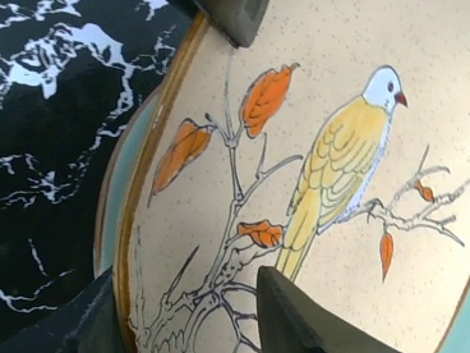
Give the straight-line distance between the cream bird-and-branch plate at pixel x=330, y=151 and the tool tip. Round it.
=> Around 6 centimetres to the cream bird-and-branch plate.
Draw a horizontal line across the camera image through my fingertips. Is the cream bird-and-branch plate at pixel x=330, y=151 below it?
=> No.
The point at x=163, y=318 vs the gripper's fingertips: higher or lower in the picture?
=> The point at x=163, y=318 is lower in the picture.
